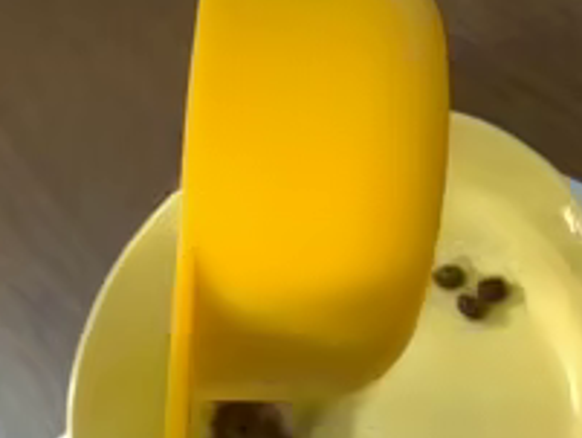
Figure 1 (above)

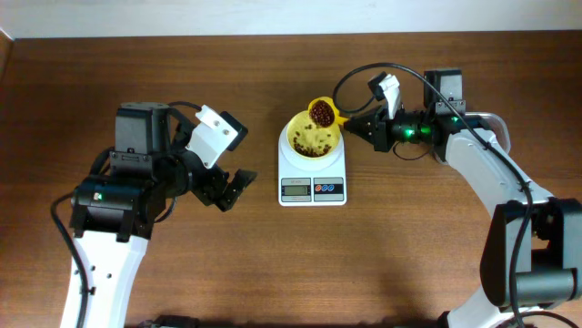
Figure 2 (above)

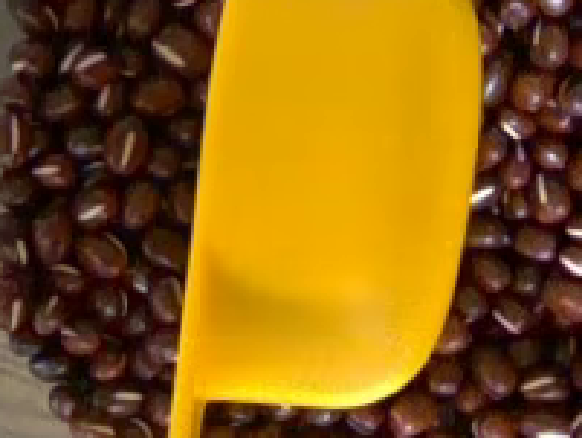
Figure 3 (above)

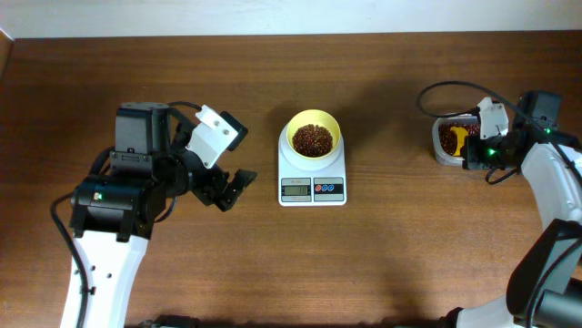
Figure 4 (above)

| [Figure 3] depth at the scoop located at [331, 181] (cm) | 10.4 |
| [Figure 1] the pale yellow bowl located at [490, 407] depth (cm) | 21.5 |
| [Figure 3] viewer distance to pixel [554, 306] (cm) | 14.7 |
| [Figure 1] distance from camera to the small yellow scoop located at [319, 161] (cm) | 10.2 |
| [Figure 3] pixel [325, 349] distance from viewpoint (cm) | 10.8 |
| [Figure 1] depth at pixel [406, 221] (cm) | 10.5 |
